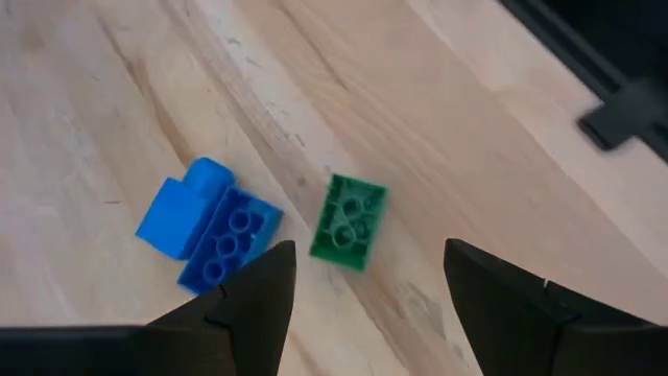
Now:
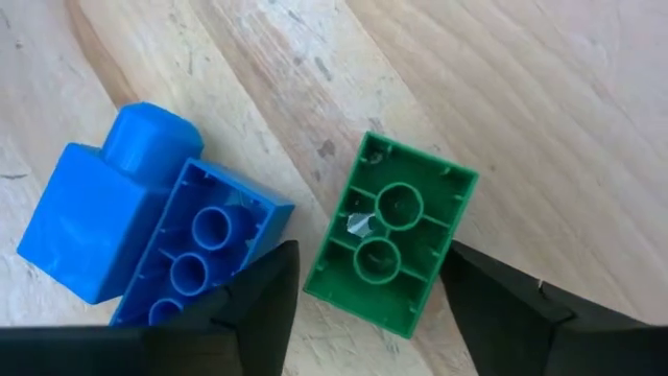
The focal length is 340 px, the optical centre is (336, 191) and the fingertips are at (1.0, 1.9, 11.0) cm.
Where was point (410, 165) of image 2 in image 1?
[355, 188]
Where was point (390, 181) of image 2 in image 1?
[346, 196]
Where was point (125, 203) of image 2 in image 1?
[197, 208]
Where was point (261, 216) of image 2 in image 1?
[266, 216]
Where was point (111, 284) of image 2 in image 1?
[186, 250]
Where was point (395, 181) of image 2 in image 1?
[348, 196]
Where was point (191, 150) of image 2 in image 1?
[229, 181]
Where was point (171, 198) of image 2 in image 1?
[218, 206]
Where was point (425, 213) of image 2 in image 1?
[364, 210]
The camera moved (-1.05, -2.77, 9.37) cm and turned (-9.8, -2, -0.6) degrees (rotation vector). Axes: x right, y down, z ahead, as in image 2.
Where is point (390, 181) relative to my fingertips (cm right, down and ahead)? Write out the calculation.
In image 1: (346, 196)
Lens distortion: small
With the camera's turn undone = (346, 196) rotated by (9.8, 2, 0.6) degrees = (358, 138)
Disparity in y = 138 − 181 = -43 px
Pixels from centre = 138 − 191 = -53 px
Depth = (focal length × move down − pixels from centre × move ahead) ÷ disparity = (340 × (-2.77) − (-53) × 9.37) ÷ (-43) = (-941.8 − (-496.61)) ÷ (-43) = -445.19 ÷ (-43) = 10.4 cm
Right of the camera = (x − centre x) × depth ÷ focal length = (390 − 336) × 10.4 ÷ 340 = 1.7 cm
Down from the camera = (y − centre y) × depth ÷ focal length = (181 − 191) × 10.4 ÷ 340 = -0.3 cm
Offset = (right, down, depth) − fingertips = (1.7, -0.3, 10.4) − (1.0, 1.9, 11.0) = (0.7, -2.2, -0.6) cm
Between the fingers? no
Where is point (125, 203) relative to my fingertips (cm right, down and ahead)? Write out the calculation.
In image 1: (197, 208)
Lens distortion: small
With the camera's turn undone = (197, 208) rotated by (9.8, 2, 0.6) degrees = (210, 148)
Disparity in x = 210 − 125 = 85 px
Pixels from centre = 210 − 336 = -126 px
Depth = (focal length × move right − pixels from centre × move ahead) ÷ disparity = (340 × (-1.05) − (-126) × 9.37) ÷ 85 = (-357 − (-1180.62)) ÷ 85 = 823.62 ÷ 85 = 9.7 cm
Right of the camera = (x − centre x) × depth ÷ focal length = (125 − 336) × 9.7 ÷ 340 = -6.0 cm
Down from the camera = (y − centre y) × depth ÷ focal length = (203 − 191) × 9.7 ÷ 340 = 0.3 cm
Offset = (right, down, depth) − fingertips = (-6.0, 0.3, 9.7) − (1.0, 1.9, 11.0) = (-7.0, -1.6, -1.3) cm
Between the fingers? no
